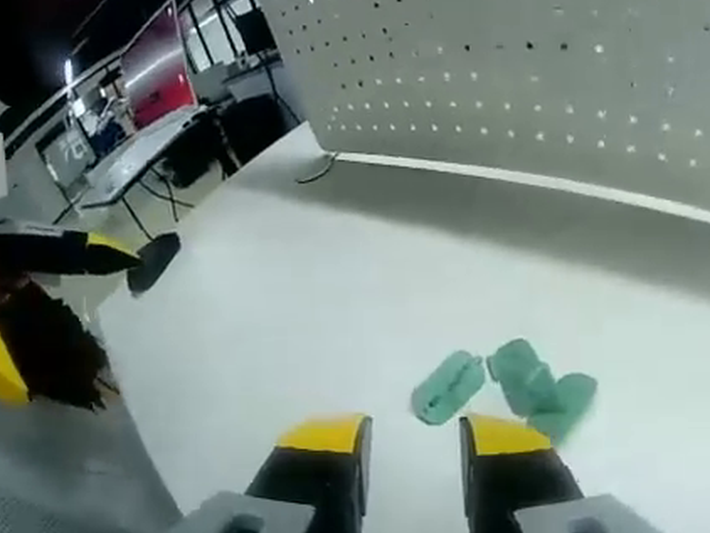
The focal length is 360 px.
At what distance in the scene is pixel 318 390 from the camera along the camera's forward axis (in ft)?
0.721

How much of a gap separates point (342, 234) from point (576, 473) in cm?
26.8

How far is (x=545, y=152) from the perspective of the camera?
249 mm

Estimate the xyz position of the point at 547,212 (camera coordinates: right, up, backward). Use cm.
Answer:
(15.2, 4.2, -25.2)

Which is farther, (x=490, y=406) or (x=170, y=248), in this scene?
(x=170, y=248)

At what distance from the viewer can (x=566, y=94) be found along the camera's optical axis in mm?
202

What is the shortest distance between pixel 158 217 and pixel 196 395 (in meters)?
2.958

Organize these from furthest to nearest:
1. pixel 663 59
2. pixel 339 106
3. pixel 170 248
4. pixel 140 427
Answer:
pixel 170 248 > pixel 339 106 > pixel 140 427 > pixel 663 59

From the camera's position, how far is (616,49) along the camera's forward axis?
15.1 centimetres

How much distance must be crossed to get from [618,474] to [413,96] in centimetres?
32.9

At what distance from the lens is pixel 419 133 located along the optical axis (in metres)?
0.330

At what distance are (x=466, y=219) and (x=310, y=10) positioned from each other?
264mm

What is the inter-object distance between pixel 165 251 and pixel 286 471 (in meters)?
0.444

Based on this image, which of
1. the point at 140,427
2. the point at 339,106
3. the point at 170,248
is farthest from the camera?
the point at 170,248

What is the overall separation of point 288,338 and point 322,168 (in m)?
0.257

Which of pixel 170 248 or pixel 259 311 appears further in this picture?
pixel 170 248

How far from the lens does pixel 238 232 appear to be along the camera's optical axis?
41.3 cm

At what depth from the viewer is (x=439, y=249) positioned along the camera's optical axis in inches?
10.58

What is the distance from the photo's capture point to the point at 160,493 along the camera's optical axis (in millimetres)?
197

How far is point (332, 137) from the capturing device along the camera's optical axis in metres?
0.426

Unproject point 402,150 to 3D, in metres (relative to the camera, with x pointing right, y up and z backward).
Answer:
(0.049, 0.124, -0.363)

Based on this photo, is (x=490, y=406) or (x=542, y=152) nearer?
(x=490, y=406)

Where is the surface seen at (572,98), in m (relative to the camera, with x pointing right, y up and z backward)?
(0.153, 0.122, -0.200)
